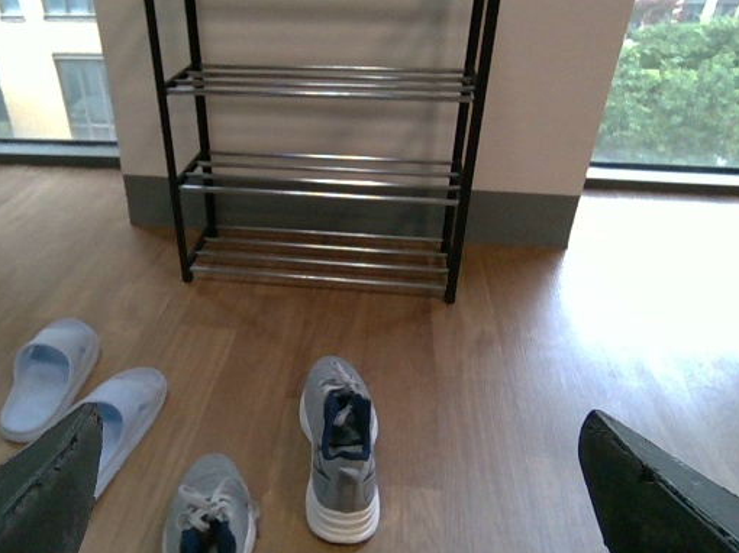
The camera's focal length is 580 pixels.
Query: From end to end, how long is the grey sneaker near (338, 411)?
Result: 8.2 inches
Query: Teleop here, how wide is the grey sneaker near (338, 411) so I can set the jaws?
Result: 2.7 inches
